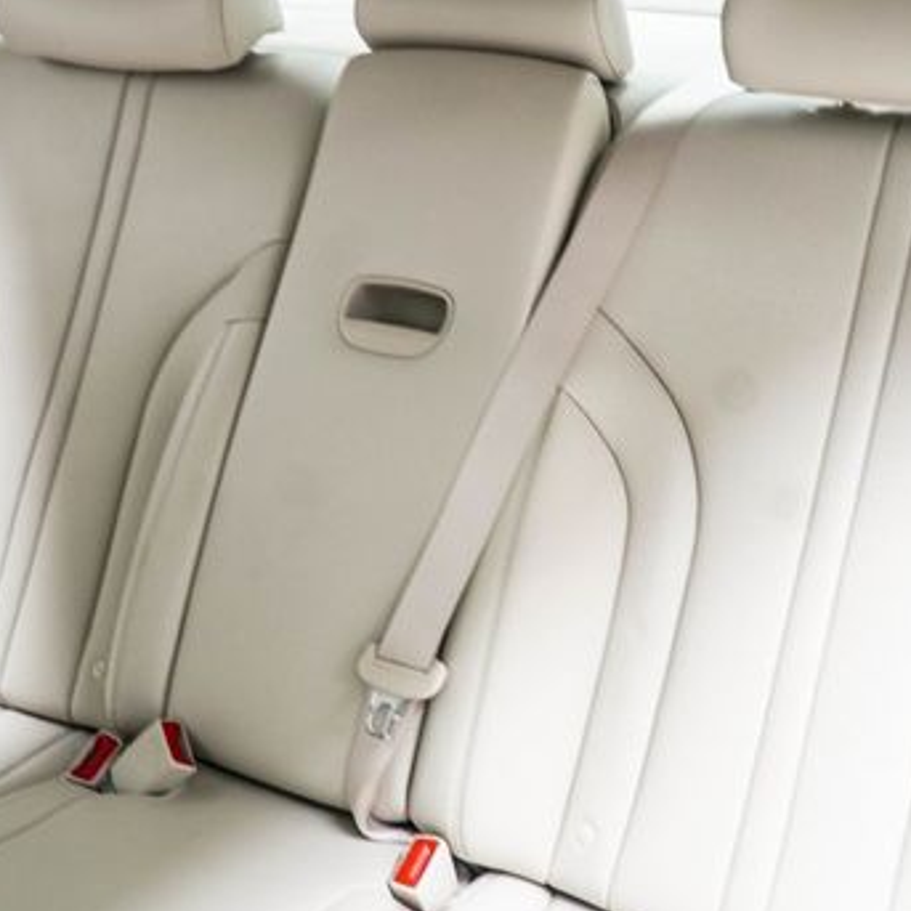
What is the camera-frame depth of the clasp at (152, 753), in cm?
110.8
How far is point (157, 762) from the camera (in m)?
1.10
